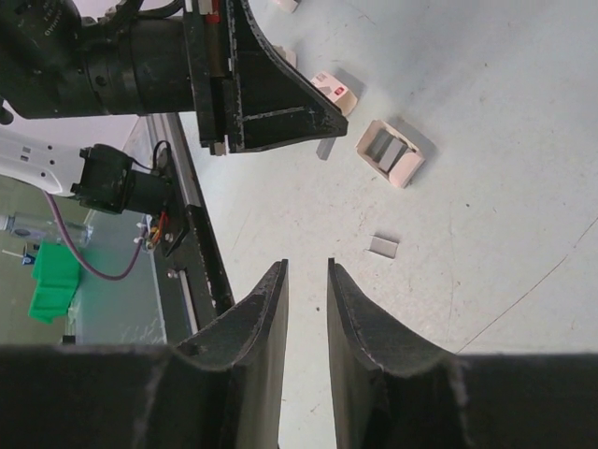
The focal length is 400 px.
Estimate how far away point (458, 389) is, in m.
0.03
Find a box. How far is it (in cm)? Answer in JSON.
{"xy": [385, 153], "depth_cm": 33.2}
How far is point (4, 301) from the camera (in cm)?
143.0
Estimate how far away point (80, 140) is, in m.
0.84
